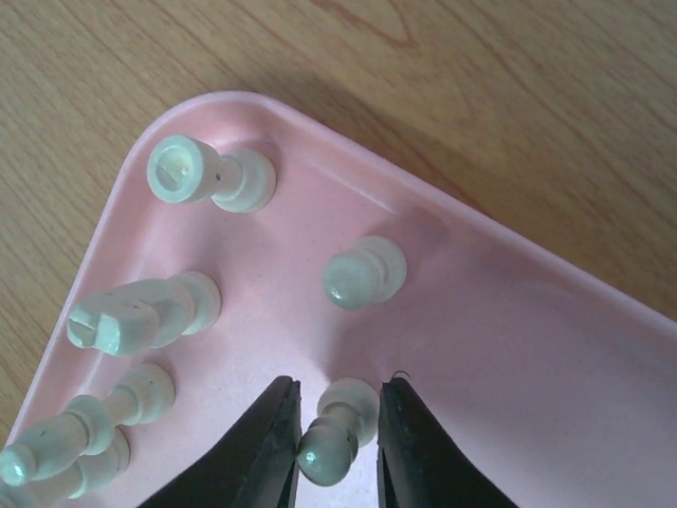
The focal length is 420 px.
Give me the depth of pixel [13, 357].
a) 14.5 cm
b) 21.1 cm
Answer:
a
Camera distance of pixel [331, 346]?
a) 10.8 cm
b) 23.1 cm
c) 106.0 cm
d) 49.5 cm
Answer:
a
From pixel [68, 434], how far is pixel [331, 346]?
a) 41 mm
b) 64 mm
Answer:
b
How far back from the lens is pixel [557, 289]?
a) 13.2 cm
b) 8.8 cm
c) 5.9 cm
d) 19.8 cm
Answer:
b
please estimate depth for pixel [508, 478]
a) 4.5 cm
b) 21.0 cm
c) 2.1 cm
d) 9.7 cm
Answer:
d
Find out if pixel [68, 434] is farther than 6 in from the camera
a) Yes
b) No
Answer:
b
